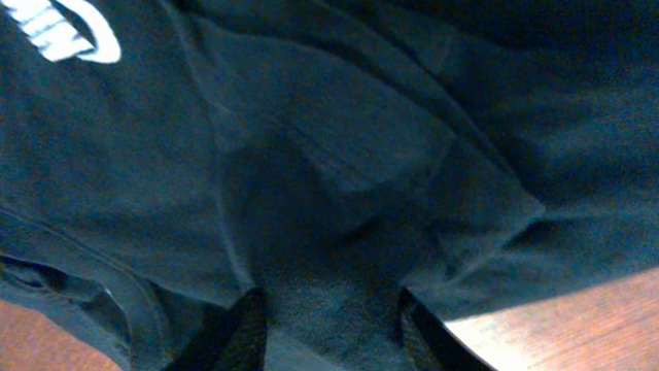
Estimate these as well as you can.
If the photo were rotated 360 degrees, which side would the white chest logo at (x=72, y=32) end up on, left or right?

left

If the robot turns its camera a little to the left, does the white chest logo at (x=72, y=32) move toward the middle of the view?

yes

